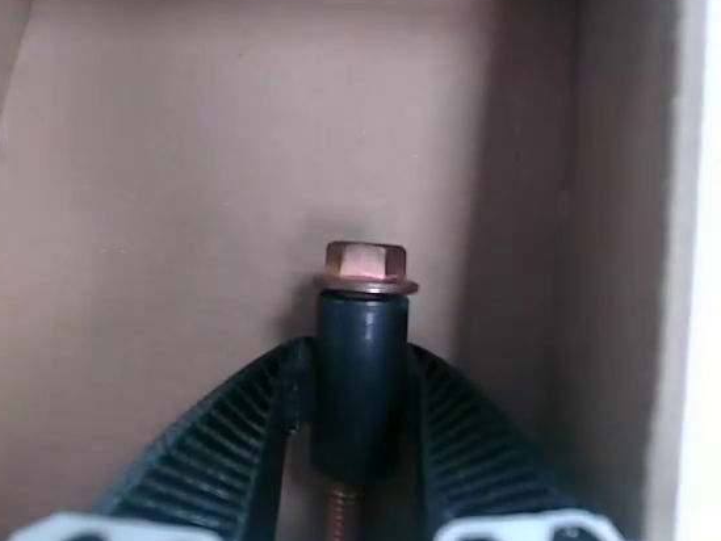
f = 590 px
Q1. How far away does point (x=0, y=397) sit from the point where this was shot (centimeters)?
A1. 16.6

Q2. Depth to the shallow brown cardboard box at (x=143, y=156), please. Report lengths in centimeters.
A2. 17.5

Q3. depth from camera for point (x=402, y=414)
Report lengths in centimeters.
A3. 13.2

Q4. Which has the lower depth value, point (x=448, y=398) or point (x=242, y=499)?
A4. point (x=242, y=499)

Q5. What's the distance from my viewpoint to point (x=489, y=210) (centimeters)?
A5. 16.3

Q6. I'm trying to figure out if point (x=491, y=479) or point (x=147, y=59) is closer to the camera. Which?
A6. point (x=491, y=479)

